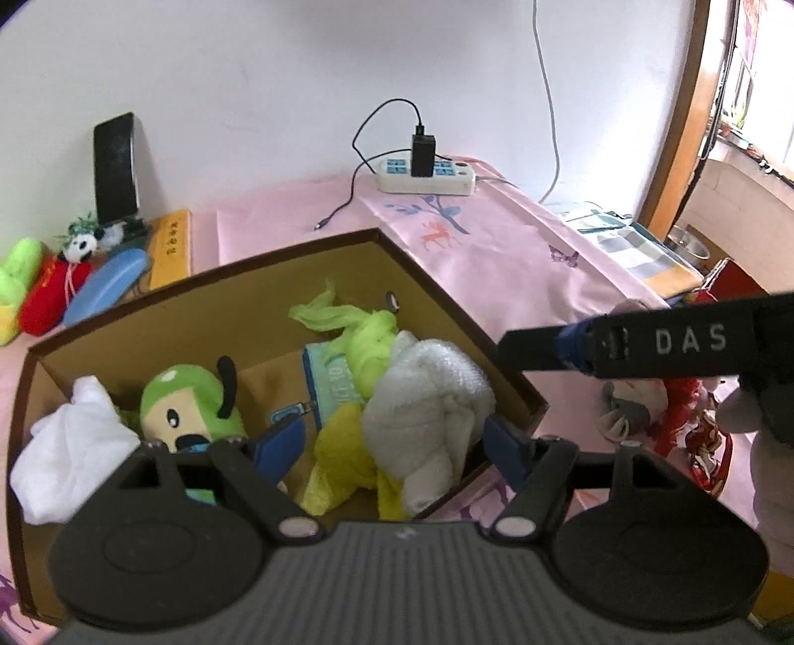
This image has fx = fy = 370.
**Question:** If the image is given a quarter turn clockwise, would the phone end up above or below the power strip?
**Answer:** above

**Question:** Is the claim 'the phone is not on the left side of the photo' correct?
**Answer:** no

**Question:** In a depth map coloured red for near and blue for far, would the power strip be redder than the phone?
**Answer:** no

